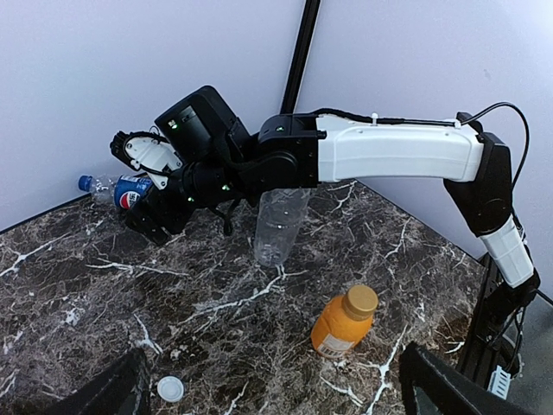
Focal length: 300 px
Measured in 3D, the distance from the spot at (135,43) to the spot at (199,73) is 18 cm.
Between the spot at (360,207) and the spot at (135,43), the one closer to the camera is the spot at (135,43).
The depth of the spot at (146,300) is 39 cm.
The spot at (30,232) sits 42 cm from the camera.
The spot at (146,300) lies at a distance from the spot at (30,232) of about 28 cm.
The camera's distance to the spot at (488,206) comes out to 27 cm.
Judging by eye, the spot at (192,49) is 56 cm from the camera.
